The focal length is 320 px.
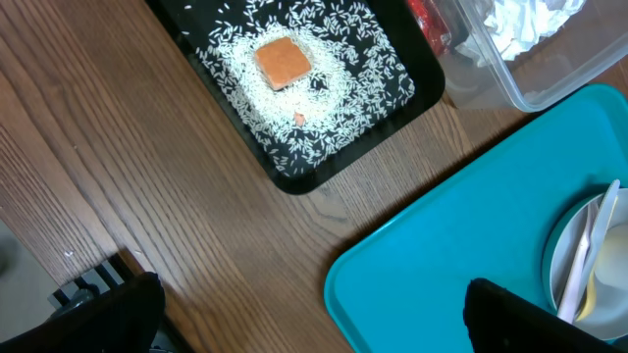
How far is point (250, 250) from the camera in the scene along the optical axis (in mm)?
321

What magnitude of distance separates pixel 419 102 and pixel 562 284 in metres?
0.28

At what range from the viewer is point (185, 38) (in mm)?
287

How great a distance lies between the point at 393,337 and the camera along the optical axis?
14.03 inches

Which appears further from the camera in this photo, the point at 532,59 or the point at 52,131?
the point at 532,59

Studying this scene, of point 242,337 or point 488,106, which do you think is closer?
point 488,106

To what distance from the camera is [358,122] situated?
32.3 centimetres

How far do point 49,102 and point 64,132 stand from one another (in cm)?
2.8

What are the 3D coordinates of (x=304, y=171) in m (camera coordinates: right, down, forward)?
(-0.010, -0.006, 0.320)

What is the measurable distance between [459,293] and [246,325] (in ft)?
0.79

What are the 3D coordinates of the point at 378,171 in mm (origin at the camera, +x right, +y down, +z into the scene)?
(67, -7, 336)

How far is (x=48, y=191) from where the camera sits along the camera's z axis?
0.28 metres

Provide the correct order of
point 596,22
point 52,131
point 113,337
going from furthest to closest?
point 596,22, point 52,131, point 113,337

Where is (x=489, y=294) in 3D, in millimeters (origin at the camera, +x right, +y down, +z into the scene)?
(46, 31, 84)

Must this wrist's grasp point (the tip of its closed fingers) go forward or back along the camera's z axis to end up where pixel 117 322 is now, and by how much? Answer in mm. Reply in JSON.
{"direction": "back", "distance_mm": 22}

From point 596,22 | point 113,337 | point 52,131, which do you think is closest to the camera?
point 113,337

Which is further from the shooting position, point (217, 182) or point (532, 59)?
point (532, 59)

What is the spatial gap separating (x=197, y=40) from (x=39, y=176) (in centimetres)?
18.7

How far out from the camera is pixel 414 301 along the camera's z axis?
356 millimetres

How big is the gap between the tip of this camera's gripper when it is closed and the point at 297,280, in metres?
0.25

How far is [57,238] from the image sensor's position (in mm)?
290

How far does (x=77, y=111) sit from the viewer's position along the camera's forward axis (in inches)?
11.08

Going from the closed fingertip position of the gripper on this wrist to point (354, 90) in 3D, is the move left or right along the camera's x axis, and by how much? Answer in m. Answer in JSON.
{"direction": "right", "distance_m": 0.041}

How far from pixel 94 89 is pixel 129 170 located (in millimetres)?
77

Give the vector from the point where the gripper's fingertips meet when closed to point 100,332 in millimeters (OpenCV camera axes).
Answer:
(-45, 0, -27)

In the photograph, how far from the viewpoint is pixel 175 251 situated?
0.31 metres

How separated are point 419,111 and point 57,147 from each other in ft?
1.13
